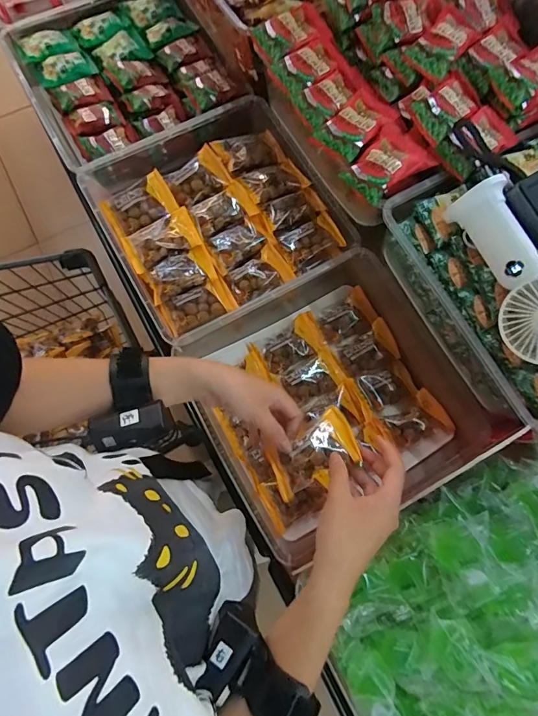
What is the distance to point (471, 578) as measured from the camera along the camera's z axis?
14.23 inches

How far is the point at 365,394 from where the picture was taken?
0.56 m

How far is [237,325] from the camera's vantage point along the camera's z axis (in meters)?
0.60

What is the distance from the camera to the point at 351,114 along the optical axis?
0.47m

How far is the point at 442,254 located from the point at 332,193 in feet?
0.62

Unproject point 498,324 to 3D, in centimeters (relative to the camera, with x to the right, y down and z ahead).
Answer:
(24.2, -3.6, 42.8)

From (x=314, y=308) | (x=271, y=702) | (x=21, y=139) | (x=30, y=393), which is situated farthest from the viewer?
(x=21, y=139)

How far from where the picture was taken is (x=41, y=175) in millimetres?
1763

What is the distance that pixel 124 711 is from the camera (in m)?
0.19

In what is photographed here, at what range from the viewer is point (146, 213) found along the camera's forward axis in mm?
575

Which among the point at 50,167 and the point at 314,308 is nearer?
the point at 314,308

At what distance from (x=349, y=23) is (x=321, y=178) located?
0.620ft

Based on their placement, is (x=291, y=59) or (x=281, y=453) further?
(x=291, y=59)

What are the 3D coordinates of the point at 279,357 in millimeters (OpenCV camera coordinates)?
(15, 0, 582)

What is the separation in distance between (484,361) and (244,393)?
269 millimetres

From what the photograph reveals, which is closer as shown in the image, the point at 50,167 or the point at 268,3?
the point at 268,3

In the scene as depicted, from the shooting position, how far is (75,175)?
1.871ft

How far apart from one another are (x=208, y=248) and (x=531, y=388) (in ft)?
1.39

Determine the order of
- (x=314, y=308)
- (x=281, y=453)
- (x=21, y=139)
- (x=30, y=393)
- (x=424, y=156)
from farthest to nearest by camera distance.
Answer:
1. (x=21, y=139)
2. (x=314, y=308)
3. (x=424, y=156)
4. (x=281, y=453)
5. (x=30, y=393)

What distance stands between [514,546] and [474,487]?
0.220ft

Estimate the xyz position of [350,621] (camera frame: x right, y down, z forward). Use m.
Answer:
(0.081, 0.262, 0.404)

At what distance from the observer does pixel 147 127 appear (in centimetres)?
61.8

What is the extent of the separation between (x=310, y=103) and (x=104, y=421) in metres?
0.43
